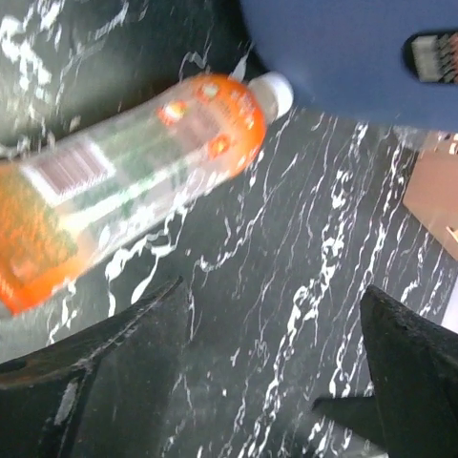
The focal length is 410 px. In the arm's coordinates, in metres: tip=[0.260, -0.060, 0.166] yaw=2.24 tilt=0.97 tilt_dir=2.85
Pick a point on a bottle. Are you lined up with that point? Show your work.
Bottle: at (27, 223)
Spot straight below the gripper: (131, 226)
Offset right in the picture ≈ -0.047 m
Offset up in the picture ≈ 0.015 m
Picture right, in the arm's axes = (cos(yaw), sin(yaw)) = (cos(2.24), sin(2.24)) = (-0.620, 0.784)
Picture up, in the arm's axes = (-sin(yaw), cos(yaw)) = (-0.784, -0.620)
Move = offset right * picture right + offset up * picture up = -0.047 * (-0.620, 0.784) + 0.015 * (-0.784, -0.620) = (0.017, -0.046) m
Goal = tip + move = (0.260, -0.060) + (0.017, -0.046) = (0.277, -0.106) m
Length of the move = sqrt(0.017^2 + (-0.046)^2) = 0.049 m
Lined up (within 0.02 m)? 0.049 >= 0.02, so no
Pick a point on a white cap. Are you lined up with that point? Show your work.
White cap: at (274, 80)
Spot straight below the gripper: (131, 226)
Offset right in the picture ≈ 0.128 m
Offset up in the picture ≈ 0.066 m
Picture right, in the arm's axes = (cos(yaw), sin(yaw)) = (cos(2.24), sin(2.24)) = (-0.620, 0.784)
Picture up, in the arm's axes = (-sin(yaw), cos(yaw)) = (-0.784, -0.620)
Move = offset right * picture right + offset up * picture up = 0.128 * (-0.620, 0.784) + 0.066 * (-0.784, -0.620) = (-0.131, 0.059) m
Goal = tip + move = (0.260, -0.060) + (-0.131, 0.059) = (0.129, -0.001) m
Length of the move = sqrt((-0.131)^2 + 0.059^2) = 0.144 m
Lined up (within 0.02 m)? 0.144 >= 0.02, so no
